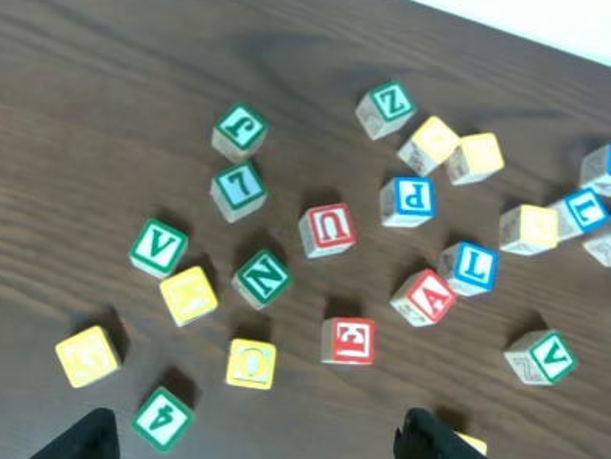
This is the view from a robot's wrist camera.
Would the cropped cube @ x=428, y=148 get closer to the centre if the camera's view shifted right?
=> yes
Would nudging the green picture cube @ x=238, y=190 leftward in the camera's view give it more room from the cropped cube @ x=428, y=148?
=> yes
